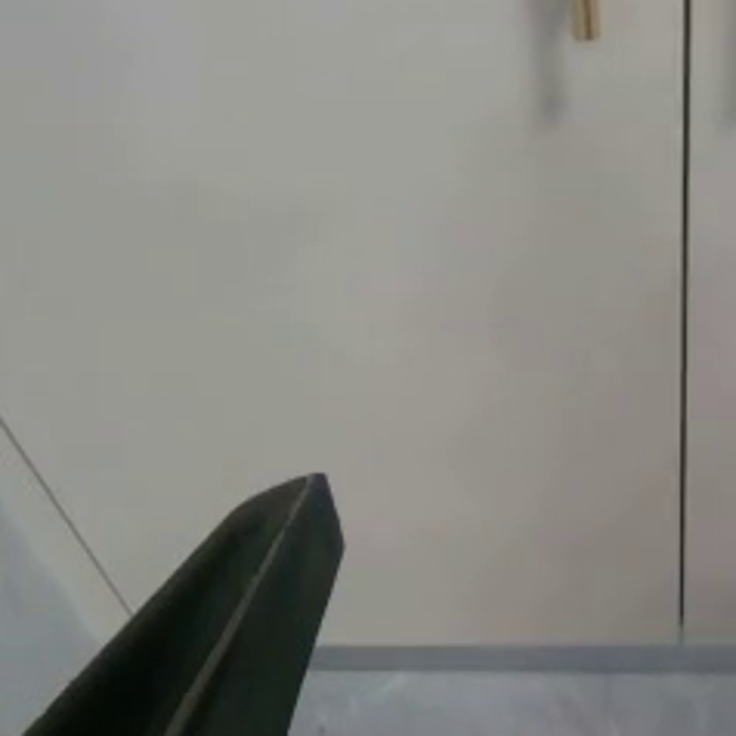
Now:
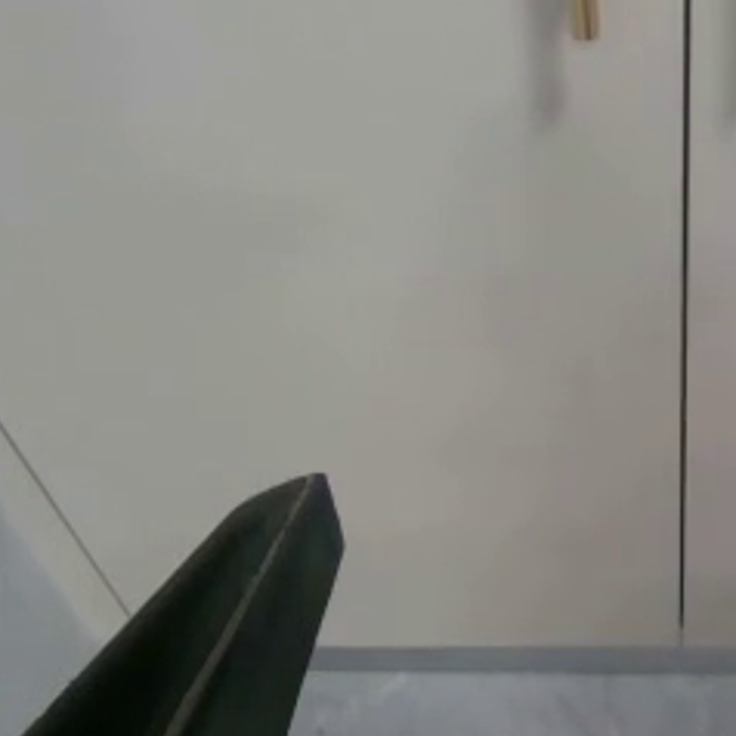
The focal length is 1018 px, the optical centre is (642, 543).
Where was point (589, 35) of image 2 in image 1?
[590, 35]
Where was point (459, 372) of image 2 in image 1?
[459, 372]
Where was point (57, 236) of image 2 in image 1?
[59, 236]
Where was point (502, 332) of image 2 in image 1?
[503, 332]
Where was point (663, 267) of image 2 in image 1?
[663, 267]
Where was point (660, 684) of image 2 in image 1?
[660, 684]
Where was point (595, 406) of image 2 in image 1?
[595, 406]
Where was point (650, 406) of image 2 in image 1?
[651, 406]
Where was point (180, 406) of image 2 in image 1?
[182, 406]
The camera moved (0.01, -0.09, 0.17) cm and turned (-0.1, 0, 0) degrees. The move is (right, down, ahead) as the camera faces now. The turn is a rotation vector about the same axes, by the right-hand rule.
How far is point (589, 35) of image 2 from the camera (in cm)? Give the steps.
In image 1: (590, 35)
Lens distortion: small
Corrected for the turn = (590, 35) rotated by (0.1, 0, 0) degrees = (590, 33)
Disparity in y = 33 - 35 = -2 px, too small to triangulate
Depth ≈ 37.8 cm
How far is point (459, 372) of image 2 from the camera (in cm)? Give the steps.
In image 1: (459, 372)
Lens distortion: small
Corrected for the turn = (459, 372) rotated by (0.1, 0, 0) degrees = (459, 370)
Disparity in y = 370 - 372 = -2 px, too small to triangulate
Depth ≈ 52.6 cm
